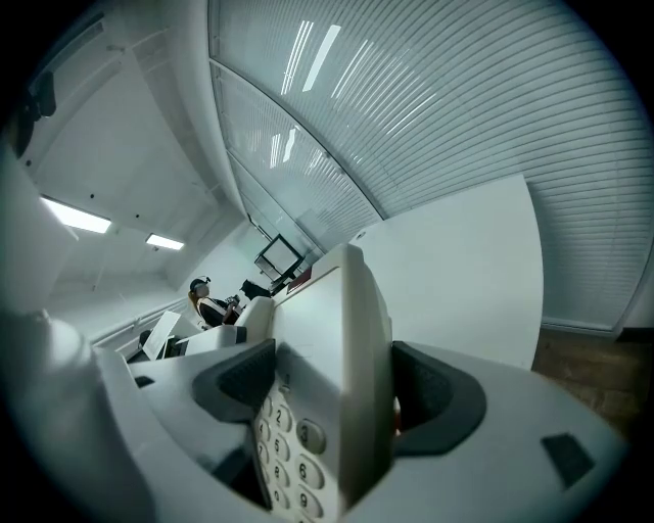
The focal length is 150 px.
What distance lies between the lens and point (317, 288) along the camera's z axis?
0.336 feet

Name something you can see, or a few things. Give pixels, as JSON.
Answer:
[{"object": "person", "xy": [209, 301]}]

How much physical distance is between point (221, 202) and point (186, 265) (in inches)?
85.42

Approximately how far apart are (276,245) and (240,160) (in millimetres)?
1136

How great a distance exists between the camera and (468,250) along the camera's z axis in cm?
24.3

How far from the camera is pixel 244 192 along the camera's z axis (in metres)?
2.34

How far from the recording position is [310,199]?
3.761ft

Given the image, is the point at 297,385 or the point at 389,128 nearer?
the point at 297,385

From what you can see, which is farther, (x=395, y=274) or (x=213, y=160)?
(x=213, y=160)

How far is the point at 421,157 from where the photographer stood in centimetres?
43.0

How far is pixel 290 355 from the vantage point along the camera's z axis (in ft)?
0.31

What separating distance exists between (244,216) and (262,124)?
3.71 meters

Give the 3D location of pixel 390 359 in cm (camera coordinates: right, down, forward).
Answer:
(3.9, 6.1, 8.4)

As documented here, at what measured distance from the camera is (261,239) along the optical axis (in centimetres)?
413.9

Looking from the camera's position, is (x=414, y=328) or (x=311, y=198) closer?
(x=414, y=328)

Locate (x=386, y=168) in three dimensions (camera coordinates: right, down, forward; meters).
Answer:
(0.240, -0.390, 0.559)

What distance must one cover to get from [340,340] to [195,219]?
16.878ft

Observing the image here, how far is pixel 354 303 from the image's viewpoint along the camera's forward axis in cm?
8.0
